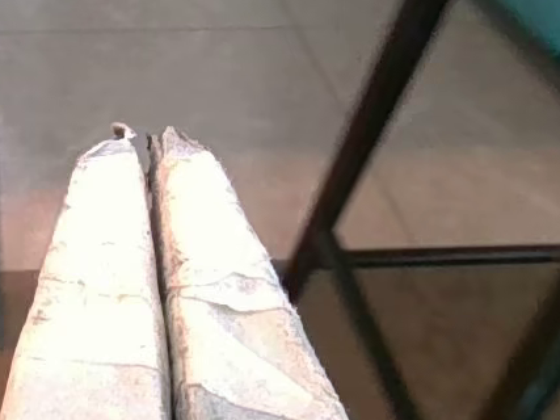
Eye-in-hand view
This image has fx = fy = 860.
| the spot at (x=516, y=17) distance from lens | 540 millimeters |
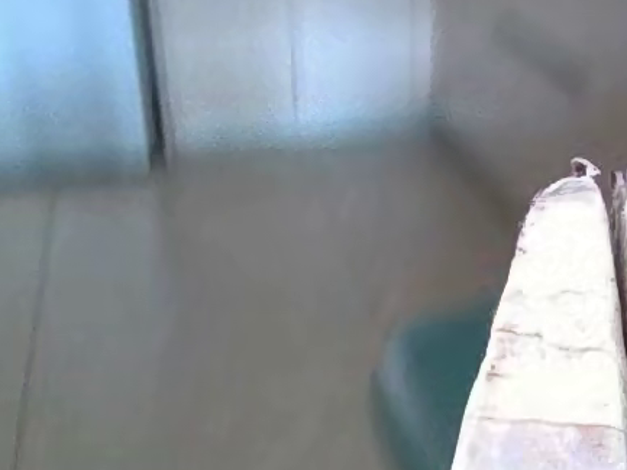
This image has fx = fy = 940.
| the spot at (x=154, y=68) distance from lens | 2413 millimeters |
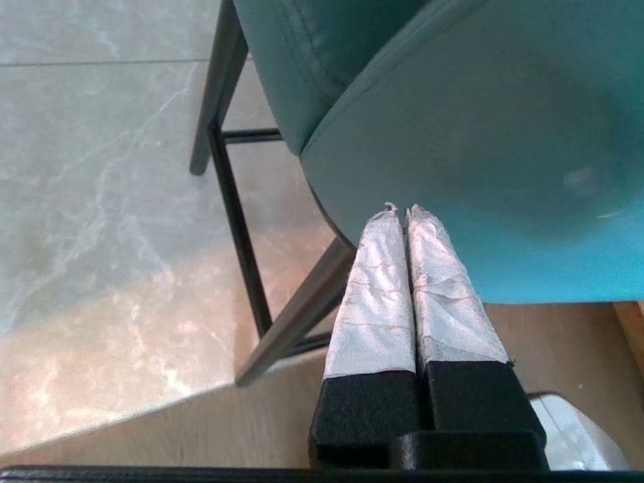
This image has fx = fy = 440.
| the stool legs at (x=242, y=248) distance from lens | 579 millimeters |
